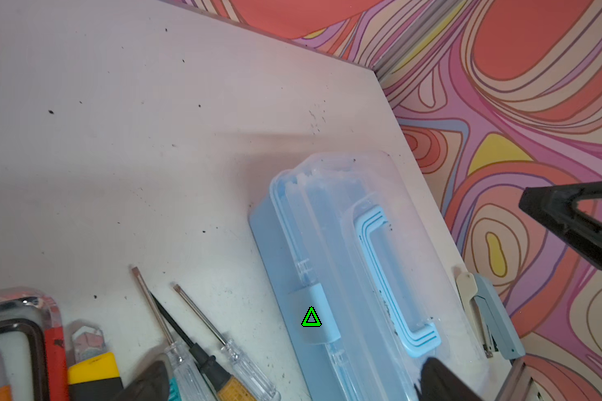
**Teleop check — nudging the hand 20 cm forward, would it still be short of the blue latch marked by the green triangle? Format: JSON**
{"result": false}

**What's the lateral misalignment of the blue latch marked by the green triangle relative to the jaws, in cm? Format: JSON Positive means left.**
{"left_cm": -2.0}

